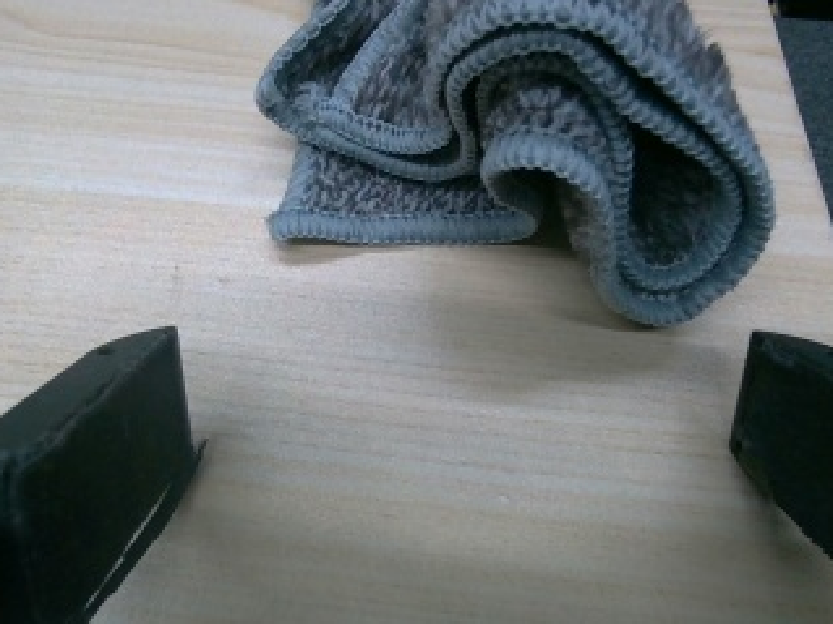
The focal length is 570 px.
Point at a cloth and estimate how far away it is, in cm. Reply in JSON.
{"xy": [536, 116], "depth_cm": 7.9}
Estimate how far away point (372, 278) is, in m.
0.113
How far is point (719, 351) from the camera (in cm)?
10.6
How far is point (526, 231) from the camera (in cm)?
11.2
